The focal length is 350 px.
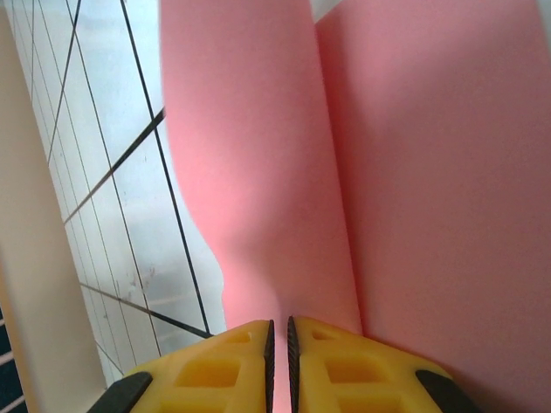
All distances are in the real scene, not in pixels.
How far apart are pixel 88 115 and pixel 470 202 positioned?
0.883ft

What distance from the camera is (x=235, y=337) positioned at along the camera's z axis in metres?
0.078

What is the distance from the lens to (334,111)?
80 millimetres

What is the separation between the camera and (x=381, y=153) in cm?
6.7

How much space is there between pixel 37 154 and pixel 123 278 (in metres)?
0.440

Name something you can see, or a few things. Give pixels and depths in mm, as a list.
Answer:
- pink paper [416, 170]: 62 mm

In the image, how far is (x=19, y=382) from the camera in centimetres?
53.7

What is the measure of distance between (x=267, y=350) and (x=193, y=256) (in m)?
0.085

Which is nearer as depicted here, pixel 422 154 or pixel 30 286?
pixel 422 154

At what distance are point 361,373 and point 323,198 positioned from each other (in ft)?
0.132

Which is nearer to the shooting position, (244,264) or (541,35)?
(541,35)

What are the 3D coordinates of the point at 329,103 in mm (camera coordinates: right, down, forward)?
(13, -24, 80)

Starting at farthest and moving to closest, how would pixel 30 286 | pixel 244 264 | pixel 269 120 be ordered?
pixel 30 286 → pixel 244 264 → pixel 269 120

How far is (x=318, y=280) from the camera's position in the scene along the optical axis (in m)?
0.092

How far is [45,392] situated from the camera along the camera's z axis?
55.3cm

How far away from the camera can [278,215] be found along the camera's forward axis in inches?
3.79

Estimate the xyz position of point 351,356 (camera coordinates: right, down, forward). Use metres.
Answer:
(0.015, 0.030, 0.069)

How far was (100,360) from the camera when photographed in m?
0.593
